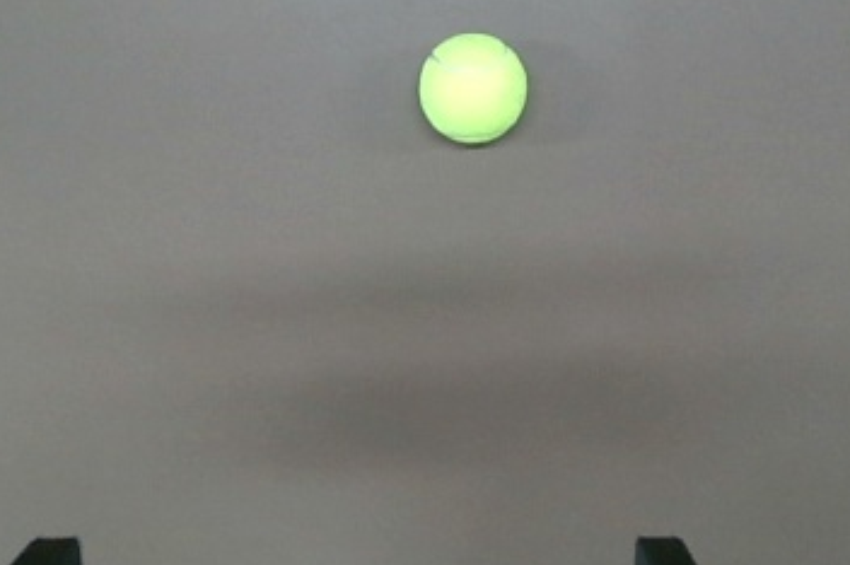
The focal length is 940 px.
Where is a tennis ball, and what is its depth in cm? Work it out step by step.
Position in the image: (474, 88)
Endpoints: (473, 35), (473, 146)
Size in pixels = 146 - 35 = 111 px
Physical size ≈ 6.7 cm
Depth = focal length × physical size / size in pixels = 940 × 6.7 / 111 = 56.7 cm
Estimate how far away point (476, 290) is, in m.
0.609
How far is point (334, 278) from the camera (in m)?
0.611
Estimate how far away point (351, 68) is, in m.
0.591
